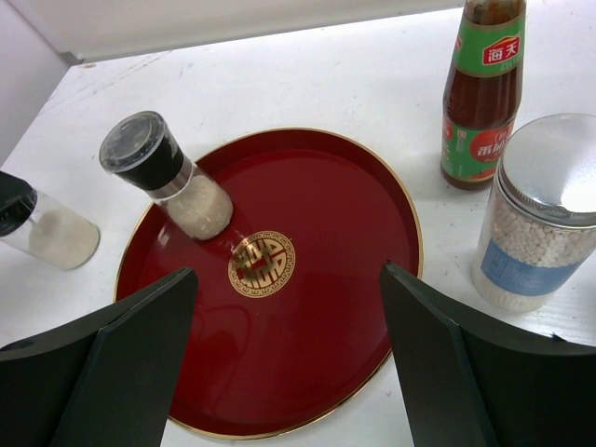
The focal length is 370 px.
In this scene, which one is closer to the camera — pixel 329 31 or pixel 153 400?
pixel 153 400

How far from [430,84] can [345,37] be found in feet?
0.505

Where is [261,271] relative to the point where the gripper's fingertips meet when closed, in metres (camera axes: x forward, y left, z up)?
(0.205, 0.032, -0.024)

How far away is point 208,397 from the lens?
310 mm

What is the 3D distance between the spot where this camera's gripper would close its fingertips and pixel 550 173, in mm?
128

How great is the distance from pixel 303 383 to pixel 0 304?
40.1cm

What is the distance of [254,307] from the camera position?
1.108ft

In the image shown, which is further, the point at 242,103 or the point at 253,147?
the point at 242,103

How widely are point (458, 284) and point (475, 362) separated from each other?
24.9 centimetres

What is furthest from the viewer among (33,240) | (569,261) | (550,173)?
(33,240)

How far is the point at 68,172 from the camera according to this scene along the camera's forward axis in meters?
0.535

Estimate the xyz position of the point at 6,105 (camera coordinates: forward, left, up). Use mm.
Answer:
(672, 545, 225)

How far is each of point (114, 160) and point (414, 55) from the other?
0.357 meters

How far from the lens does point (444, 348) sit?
84mm

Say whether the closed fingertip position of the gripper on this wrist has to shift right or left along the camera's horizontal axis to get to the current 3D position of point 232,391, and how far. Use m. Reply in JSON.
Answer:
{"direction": "left", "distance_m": 0.052}

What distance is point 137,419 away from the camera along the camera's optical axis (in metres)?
0.095

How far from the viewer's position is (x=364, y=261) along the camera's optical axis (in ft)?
1.076

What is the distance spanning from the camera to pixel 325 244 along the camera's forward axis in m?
0.347

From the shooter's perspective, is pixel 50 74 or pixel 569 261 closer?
pixel 569 261

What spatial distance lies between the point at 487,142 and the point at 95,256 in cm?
43.0

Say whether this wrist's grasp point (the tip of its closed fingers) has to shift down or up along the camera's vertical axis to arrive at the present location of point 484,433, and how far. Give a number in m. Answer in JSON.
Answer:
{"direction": "down", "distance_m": 0.020}

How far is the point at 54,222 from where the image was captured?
1.256 ft

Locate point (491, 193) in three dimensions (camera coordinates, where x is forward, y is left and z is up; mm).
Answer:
(201, -106, 19)

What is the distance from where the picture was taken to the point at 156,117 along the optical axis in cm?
30.0

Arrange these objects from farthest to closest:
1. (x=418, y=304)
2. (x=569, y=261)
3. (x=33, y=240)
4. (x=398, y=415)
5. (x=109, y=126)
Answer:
1. (x=109, y=126)
2. (x=33, y=240)
3. (x=398, y=415)
4. (x=569, y=261)
5. (x=418, y=304)

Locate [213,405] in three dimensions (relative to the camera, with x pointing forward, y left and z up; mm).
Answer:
(305, 72, -150)

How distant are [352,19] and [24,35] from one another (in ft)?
2.079
